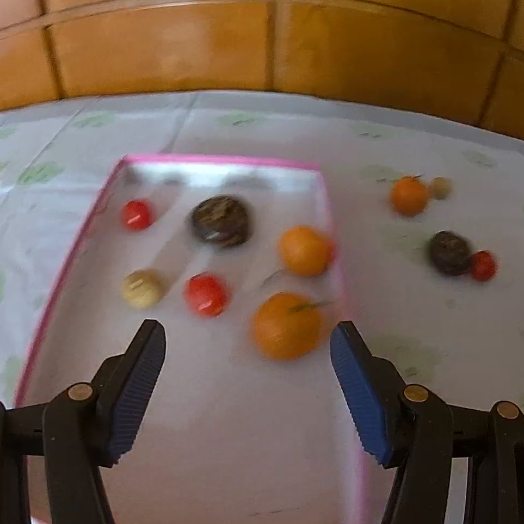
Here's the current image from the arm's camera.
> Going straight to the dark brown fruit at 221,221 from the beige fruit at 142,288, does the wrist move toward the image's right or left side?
right
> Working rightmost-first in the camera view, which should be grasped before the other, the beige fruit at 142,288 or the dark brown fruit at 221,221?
the dark brown fruit
